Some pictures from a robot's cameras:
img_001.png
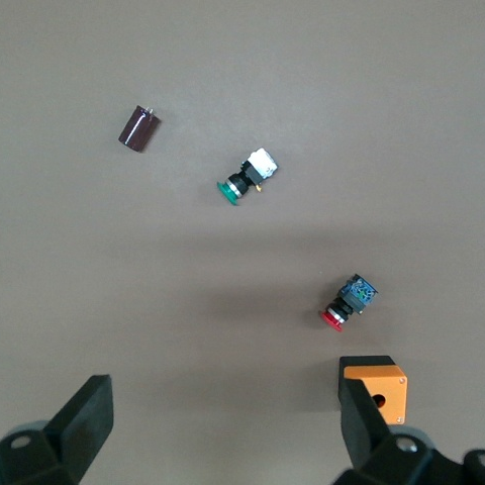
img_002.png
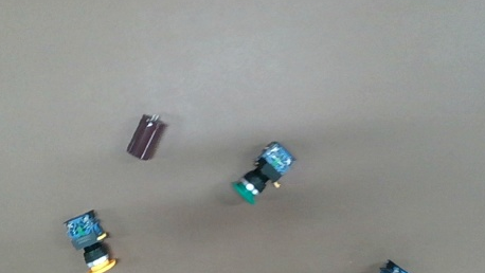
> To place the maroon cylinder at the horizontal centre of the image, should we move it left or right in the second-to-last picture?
Right.
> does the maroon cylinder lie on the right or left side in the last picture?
Left.
